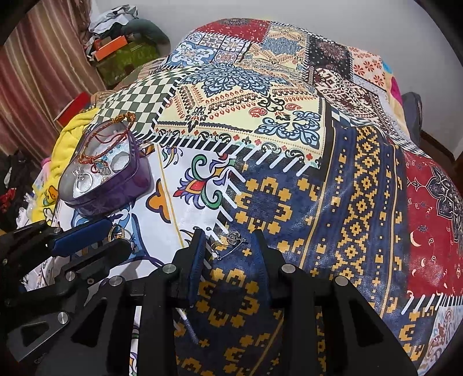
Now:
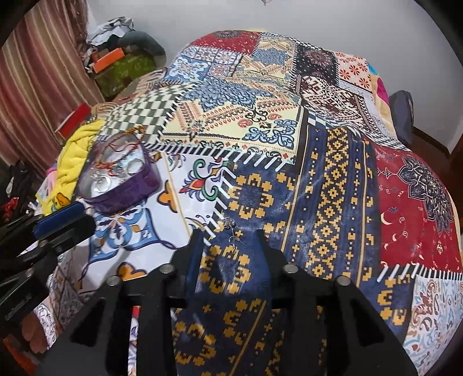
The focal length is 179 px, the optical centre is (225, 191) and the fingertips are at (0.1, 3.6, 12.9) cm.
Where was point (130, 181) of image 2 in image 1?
[114, 180]
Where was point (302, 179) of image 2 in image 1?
[327, 188]
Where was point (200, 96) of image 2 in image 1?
[203, 79]
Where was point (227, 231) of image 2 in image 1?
[232, 249]
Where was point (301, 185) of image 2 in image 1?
[326, 195]
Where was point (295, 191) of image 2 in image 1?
[318, 202]
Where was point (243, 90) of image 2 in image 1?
[255, 75]
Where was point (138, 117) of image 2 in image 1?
[131, 103]
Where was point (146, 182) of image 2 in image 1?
[134, 182]
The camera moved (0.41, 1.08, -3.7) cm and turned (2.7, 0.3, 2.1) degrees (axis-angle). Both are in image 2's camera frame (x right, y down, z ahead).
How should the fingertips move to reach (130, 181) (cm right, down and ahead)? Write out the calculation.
Same point in image 1: (114, 180)
Lens distortion: too large to triangulate
Estimated depth: about 15.4 cm
Right of the camera: about -9.2 cm
Down from the camera: about -0.9 cm
Offset = (right, down, depth) - fingertips = (-9.2, -0.9, 15.4) - (0.1, 3.6, 12.9) = (-9.3, -4.5, 2.5) cm
Would the fingertips close on that exact spot? no
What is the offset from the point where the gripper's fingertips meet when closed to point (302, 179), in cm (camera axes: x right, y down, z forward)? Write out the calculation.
Same point in image 1: (327, 188)
Lens distortion: too large to triangulate
Estimated depth: about 15.3 cm
Right of the camera: about 7.0 cm
Down from the camera: about -1.1 cm
Offset = (right, down, depth) - fingertips = (7.0, -1.1, 15.3) - (0.1, 3.6, 12.9) = (6.9, -4.7, 2.4) cm
Would the fingertips close on that exact spot? no
